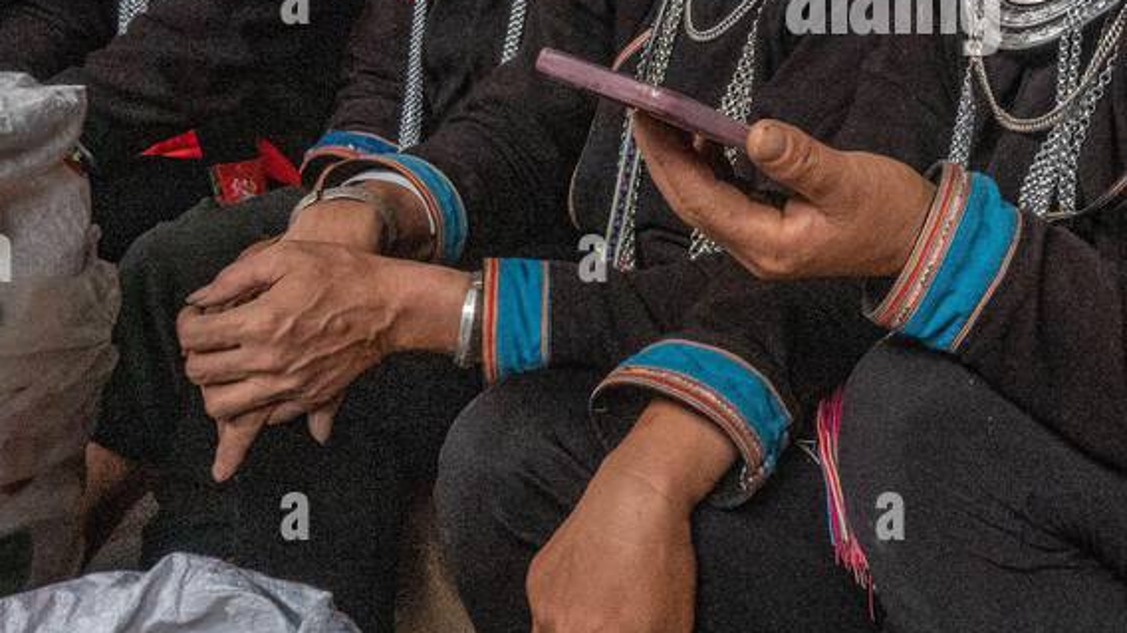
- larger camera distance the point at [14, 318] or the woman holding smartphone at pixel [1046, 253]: The point at [14, 318]
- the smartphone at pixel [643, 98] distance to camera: 4.3 ft
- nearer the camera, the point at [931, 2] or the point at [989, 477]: The point at [989, 477]
